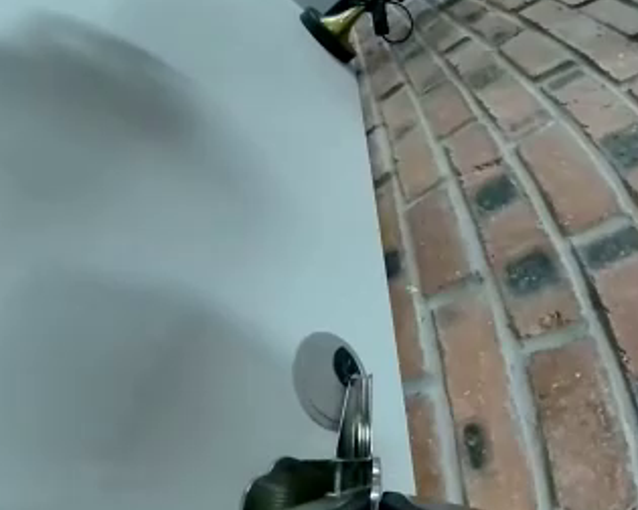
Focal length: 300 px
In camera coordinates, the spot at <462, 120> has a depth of 12 inches.
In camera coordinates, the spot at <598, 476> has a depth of 4 inches.
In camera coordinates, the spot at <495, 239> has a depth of 9 inches.
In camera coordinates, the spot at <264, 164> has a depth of 9 inches.
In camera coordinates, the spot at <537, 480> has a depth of 5 inches.
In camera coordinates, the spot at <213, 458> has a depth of 4 inches.
